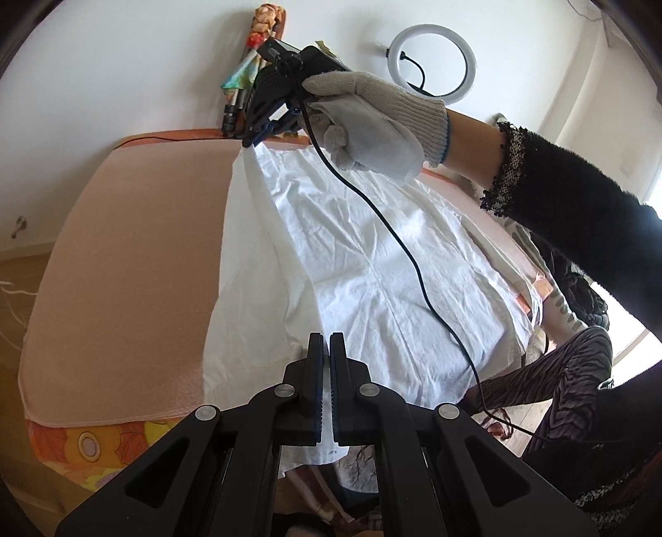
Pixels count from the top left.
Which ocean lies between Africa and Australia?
The Indian Ocean lies between Africa and Australia.
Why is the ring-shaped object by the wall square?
It isn't square; the ring-shaped object by the wall is round.
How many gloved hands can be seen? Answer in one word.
One
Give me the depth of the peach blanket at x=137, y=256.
0.200 m
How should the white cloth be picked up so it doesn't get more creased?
Grip it gently by two corners or along one edge and lift it slowly so it hangs flat.
